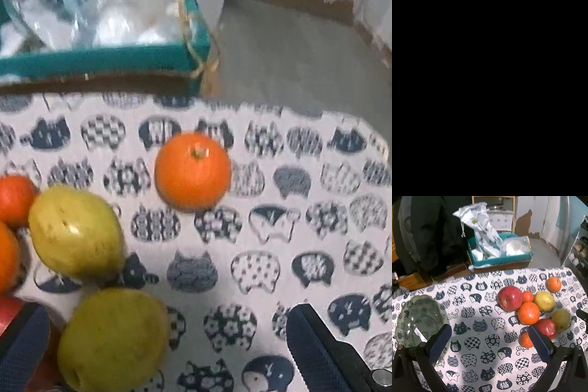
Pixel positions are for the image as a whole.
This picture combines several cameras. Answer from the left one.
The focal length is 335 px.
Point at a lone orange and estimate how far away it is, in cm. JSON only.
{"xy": [192, 169], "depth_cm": 24.8}
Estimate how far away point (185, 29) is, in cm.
39.8
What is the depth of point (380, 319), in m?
0.236
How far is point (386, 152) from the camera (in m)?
0.335
